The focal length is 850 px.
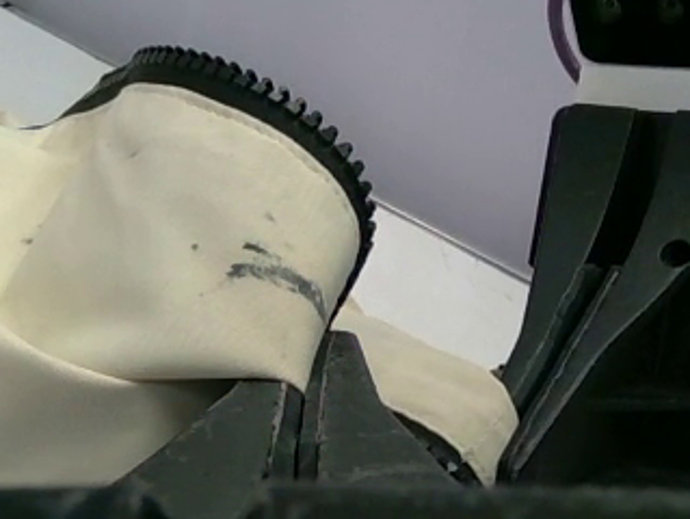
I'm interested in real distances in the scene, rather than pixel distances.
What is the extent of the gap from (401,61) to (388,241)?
163 millimetres

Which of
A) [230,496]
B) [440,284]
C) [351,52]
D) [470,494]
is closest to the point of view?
[470,494]

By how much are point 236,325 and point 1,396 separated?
0.126 feet

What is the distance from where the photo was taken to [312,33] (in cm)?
74.3

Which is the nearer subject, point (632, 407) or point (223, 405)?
point (223, 405)

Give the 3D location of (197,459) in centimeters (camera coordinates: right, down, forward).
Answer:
(-1.5, 2.1, 8.9)

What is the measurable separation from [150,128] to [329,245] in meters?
0.037

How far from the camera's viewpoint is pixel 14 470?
129 millimetres

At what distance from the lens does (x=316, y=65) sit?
75.4 cm

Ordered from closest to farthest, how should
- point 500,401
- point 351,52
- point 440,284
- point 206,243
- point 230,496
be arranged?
point 230,496
point 206,243
point 500,401
point 440,284
point 351,52

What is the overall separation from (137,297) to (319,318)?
0.027m

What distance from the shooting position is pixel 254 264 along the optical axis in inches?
4.95

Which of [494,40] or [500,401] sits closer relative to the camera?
[500,401]

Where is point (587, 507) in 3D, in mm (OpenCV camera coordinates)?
(10, 10, 35)

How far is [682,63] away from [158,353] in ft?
0.610

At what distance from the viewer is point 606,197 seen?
223mm

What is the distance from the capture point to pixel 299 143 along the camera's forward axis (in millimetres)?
143

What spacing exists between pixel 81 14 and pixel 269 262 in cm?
77.3

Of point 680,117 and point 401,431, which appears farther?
point 680,117

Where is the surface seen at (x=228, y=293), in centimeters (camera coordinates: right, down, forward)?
(-1.7, 0.5, 12.2)

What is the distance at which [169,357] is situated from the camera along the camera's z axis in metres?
0.118

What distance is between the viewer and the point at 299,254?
13.0 centimetres

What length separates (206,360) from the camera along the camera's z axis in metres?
0.116
